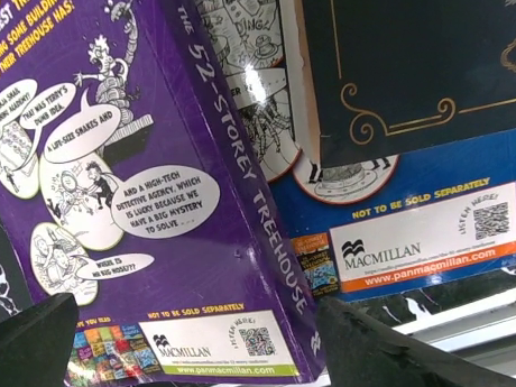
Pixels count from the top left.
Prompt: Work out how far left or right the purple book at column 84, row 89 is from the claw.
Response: left 38mm

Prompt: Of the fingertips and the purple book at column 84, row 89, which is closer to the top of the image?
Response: the purple book at column 84, row 89

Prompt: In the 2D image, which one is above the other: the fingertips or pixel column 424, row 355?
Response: the fingertips

